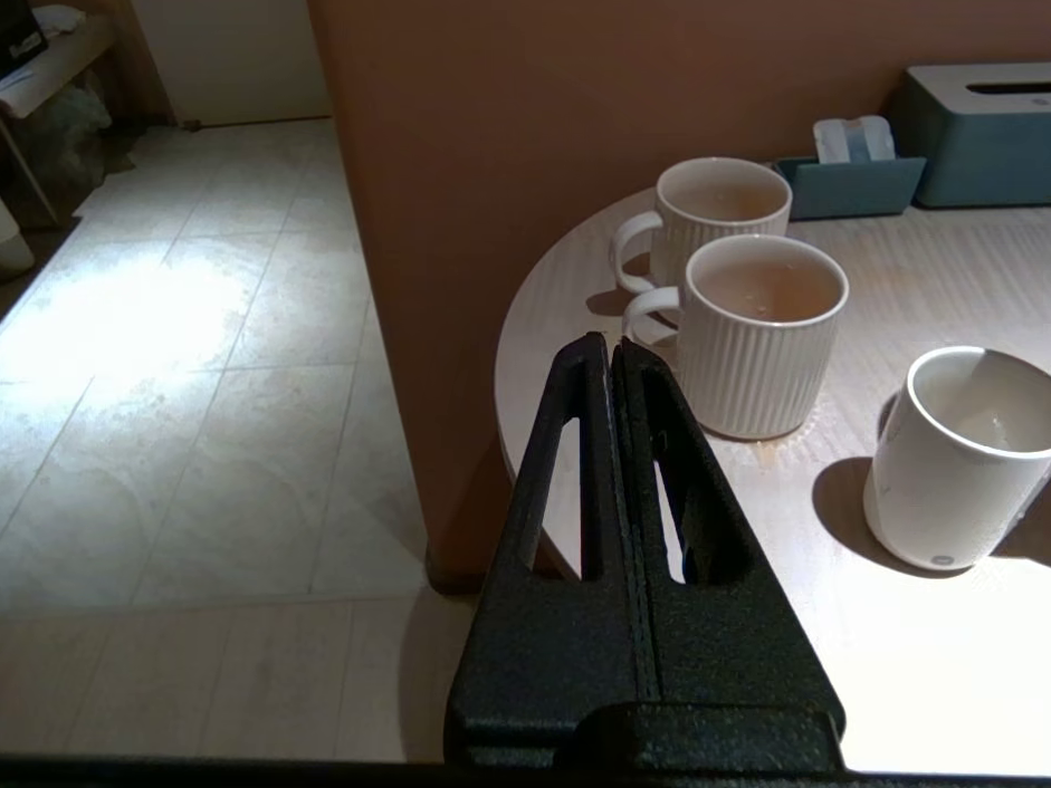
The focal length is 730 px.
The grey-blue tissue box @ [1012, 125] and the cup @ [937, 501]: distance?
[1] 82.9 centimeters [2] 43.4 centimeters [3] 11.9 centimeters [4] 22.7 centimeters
2
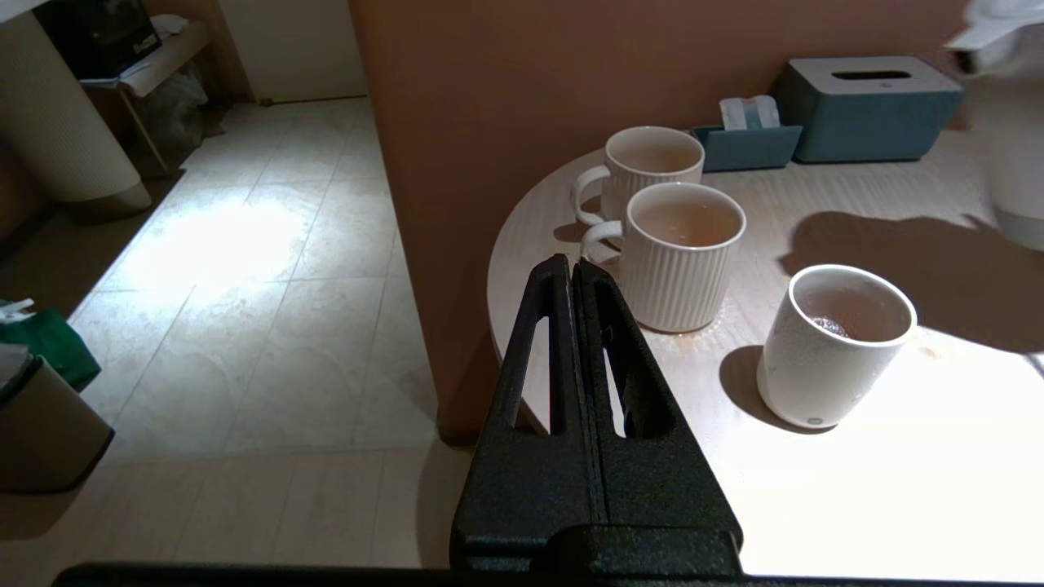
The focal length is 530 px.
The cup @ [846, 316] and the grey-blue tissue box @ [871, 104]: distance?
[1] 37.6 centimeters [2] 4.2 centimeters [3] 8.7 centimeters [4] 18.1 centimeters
1
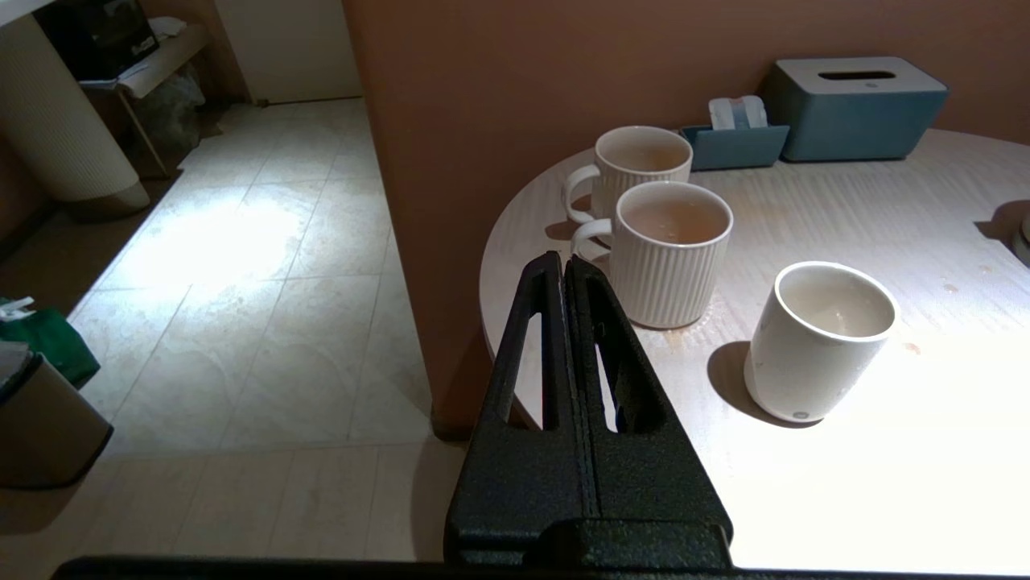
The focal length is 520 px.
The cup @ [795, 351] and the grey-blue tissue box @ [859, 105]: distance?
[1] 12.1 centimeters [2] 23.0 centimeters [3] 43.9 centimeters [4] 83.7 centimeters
3
